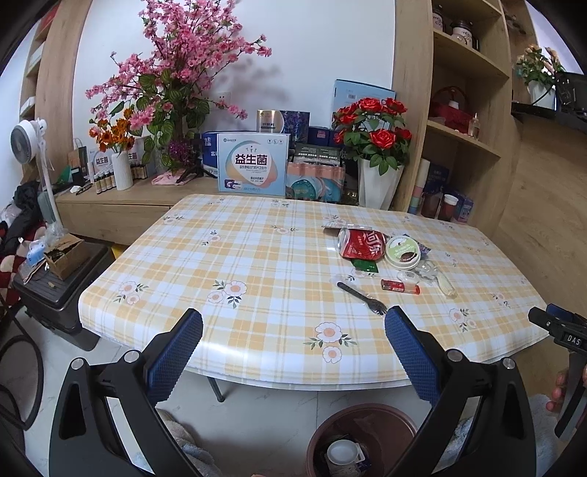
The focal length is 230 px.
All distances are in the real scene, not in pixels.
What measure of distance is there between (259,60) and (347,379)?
47.43 inches

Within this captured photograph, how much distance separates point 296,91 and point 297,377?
3.535 ft

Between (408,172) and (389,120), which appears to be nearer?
(389,120)

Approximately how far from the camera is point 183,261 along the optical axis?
0.426 metres

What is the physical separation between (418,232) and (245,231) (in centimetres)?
51.6

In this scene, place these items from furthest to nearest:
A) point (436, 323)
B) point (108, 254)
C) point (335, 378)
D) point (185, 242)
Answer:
point (108, 254) → point (185, 242) → point (436, 323) → point (335, 378)

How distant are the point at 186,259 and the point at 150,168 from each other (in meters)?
0.948

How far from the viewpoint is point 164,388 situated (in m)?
0.062

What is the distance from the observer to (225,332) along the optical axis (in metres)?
0.298

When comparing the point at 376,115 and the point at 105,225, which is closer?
the point at 376,115

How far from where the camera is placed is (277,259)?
0.459 metres

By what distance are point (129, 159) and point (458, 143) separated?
1.709 m

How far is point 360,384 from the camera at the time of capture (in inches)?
10.29

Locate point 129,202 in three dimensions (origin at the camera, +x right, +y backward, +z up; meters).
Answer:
(-0.719, -0.799, 0.183)

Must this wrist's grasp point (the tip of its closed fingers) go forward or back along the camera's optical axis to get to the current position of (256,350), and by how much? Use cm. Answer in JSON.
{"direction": "forward", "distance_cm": 14.9}

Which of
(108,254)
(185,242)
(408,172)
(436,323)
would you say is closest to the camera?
(436,323)

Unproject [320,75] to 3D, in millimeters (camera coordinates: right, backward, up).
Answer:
(129, -826, 776)

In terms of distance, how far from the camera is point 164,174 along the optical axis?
0.984 m

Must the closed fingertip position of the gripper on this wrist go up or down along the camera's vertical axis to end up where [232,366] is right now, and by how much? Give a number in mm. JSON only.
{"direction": "down", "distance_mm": 131}

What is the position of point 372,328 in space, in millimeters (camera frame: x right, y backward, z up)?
(127, -321, -133)

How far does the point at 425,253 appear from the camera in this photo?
1.540 ft

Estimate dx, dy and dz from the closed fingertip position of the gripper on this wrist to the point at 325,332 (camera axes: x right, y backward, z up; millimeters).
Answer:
(50, -184, -96)

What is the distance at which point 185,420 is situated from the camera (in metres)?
0.498

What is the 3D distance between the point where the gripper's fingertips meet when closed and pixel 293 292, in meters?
0.256

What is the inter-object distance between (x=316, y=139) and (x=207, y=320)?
0.842 metres

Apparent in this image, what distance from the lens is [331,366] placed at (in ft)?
0.886

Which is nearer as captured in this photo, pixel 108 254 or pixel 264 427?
pixel 264 427
